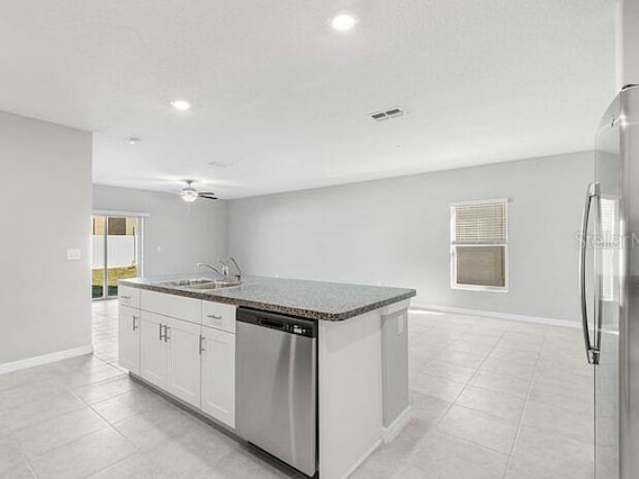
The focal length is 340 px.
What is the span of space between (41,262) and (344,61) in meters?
3.67

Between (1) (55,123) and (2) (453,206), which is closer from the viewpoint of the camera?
(1) (55,123)

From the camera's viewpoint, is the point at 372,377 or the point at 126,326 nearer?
the point at 372,377

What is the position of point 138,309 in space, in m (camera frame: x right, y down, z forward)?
(-1.58, 0.62, 2.90)

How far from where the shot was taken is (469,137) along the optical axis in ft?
13.9

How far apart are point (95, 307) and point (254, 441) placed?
21.1ft

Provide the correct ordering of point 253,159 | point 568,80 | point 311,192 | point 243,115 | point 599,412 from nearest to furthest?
point 599,412 < point 568,80 < point 243,115 < point 253,159 < point 311,192

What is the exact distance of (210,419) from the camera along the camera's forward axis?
2.33 m

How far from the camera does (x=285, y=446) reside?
5.88ft

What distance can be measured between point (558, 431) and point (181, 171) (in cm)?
613

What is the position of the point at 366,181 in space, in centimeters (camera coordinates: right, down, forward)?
(100, -125, 726)

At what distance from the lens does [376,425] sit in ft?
6.84

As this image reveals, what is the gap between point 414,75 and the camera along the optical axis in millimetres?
2663

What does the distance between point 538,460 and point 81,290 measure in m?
4.48

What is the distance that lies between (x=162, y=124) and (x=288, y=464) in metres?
3.48

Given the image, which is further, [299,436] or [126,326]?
[126,326]

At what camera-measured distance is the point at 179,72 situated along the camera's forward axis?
8.40 feet

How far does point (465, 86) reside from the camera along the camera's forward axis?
2.84 m

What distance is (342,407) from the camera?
179cm

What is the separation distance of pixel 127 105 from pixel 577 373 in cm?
500

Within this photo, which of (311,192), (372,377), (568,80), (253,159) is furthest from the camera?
(311,192)

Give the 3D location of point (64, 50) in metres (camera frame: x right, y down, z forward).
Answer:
(-1.72, -1.28, 2.23)

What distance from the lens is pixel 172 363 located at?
2.52 m
